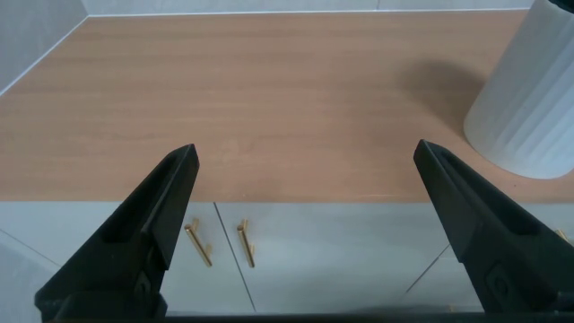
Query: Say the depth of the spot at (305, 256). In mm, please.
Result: 591
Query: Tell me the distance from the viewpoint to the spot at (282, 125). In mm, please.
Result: 486
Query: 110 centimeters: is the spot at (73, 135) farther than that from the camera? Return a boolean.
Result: False
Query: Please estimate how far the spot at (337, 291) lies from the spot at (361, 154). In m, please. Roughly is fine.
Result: 0.53
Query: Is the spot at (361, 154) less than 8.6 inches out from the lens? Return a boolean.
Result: False
